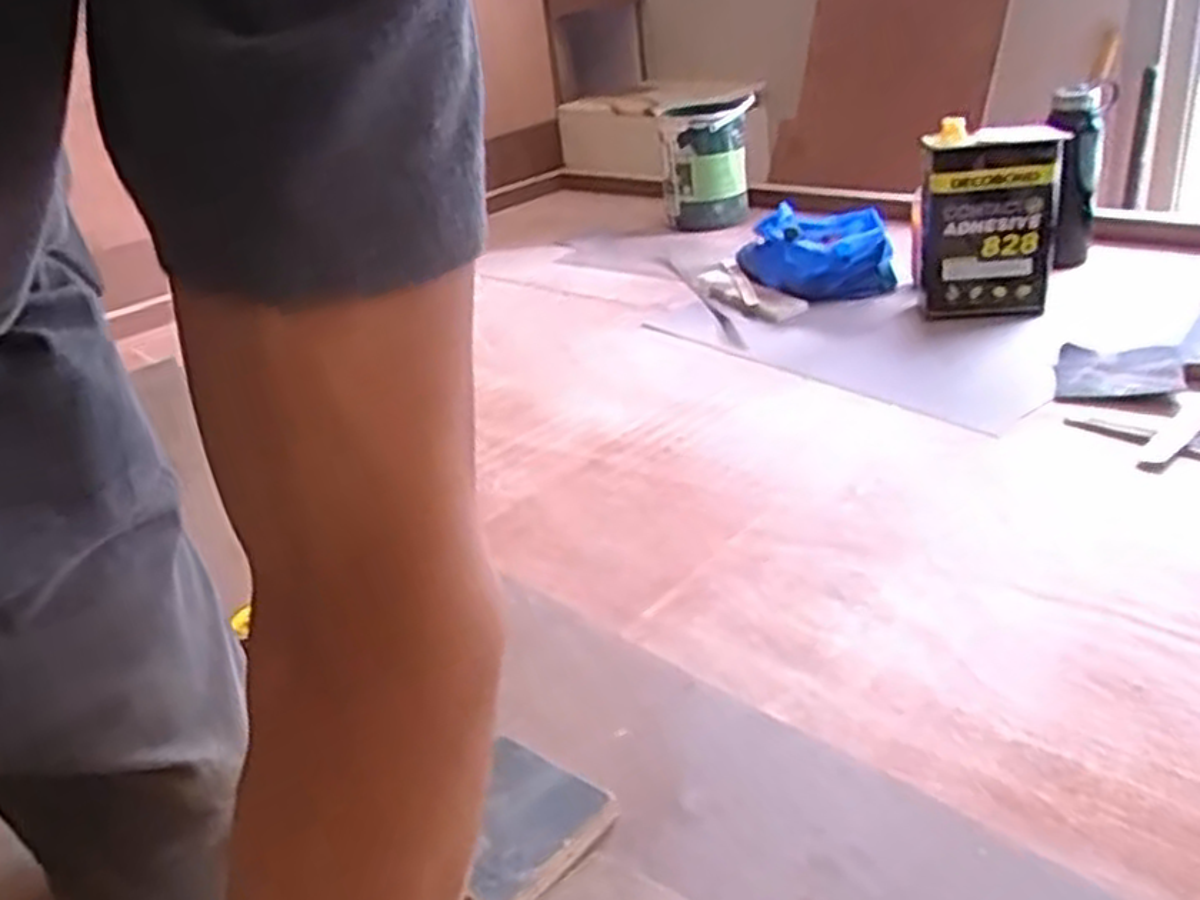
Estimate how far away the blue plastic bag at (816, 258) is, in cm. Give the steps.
Opposite edges: (735, 258), (894, 270)
Real span ≈ 25.9 cm
Apparent span = √((894 - 735)² + (270 - 258)²) = 159 px
Focal length ≈ 1000 px
Distance from the camera = focal length · real span / apparent span = 1000 · 25.9 / 159 = 162.9 cm
